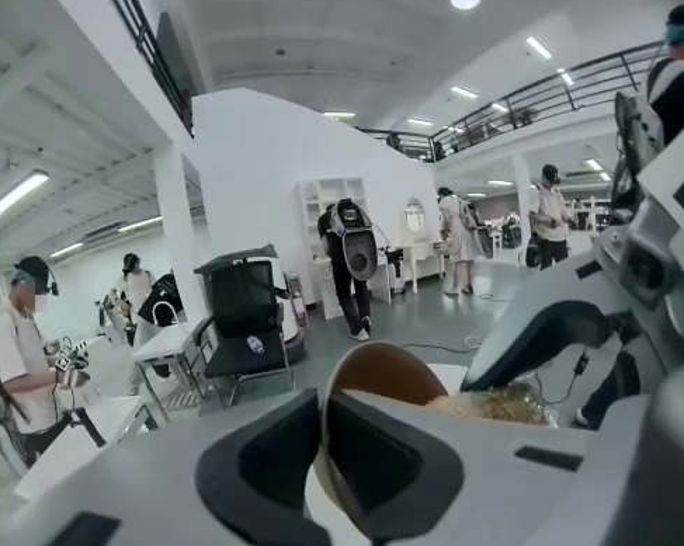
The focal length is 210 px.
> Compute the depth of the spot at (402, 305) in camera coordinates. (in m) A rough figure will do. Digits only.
2.9
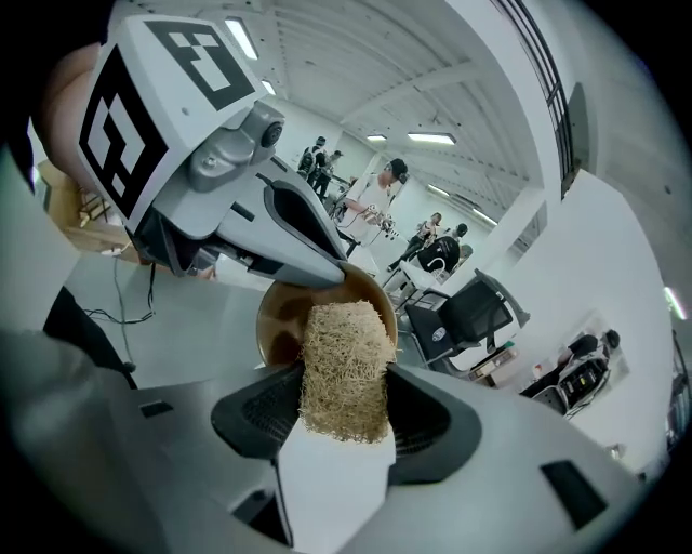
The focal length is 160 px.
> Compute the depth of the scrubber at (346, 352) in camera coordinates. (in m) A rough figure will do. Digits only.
0.1
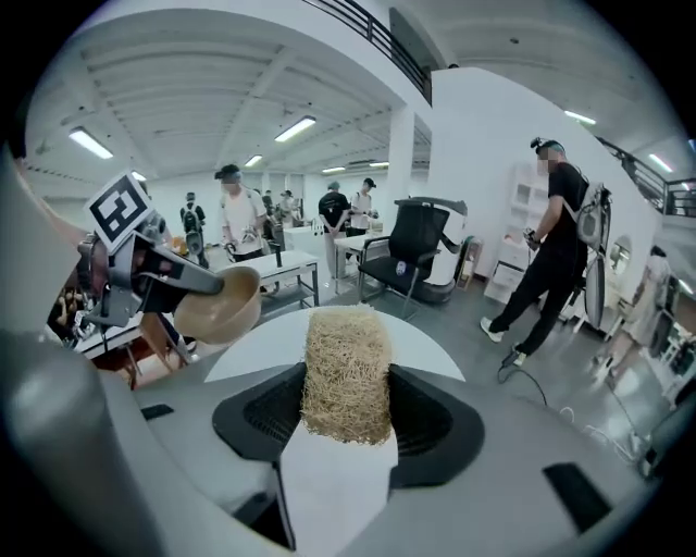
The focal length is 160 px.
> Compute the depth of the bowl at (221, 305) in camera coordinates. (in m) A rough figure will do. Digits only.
0.2
